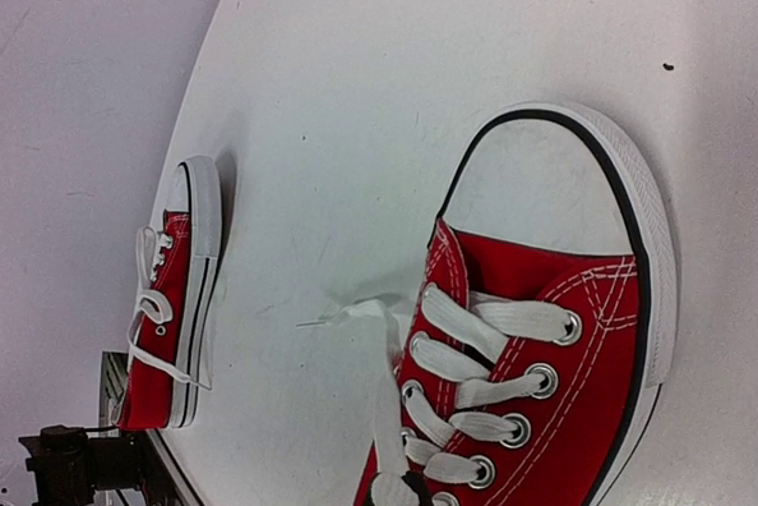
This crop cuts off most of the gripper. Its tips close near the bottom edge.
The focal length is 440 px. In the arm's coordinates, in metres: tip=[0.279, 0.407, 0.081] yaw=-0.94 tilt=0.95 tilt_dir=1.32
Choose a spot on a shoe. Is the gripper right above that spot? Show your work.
Shoe: pixel (531, 372)
Where the gripper would land: (477, 461)
Error right in the picture ≈ 0.015 m
Error up in the picture ≈ 0.025 m
Picture right, in the arm's axes = (cos(yaw), sin(yaw)) = (cos(-0.94), sin(-0.94)) = (0.590, -0.808)
Picture up, in the arm's axes = (-sin(yaw), cos(yaw)) = (0.808, 0.590)
Move = error right × picture right + error up × picture up = 0.015 × (0.590, -0.808) + 0.025 × (0.808, 0.590) = (0.029, 0.003) m
Goal = tip + move = (0.279, 0.407) + (0.029, 0.003) = (0.308, 0.410) m
Length of the move = √(0.029² + 0.003²) = 0.029 m
Lined up (within 0.02 m)? 0.029 ≥ 0.02, so no
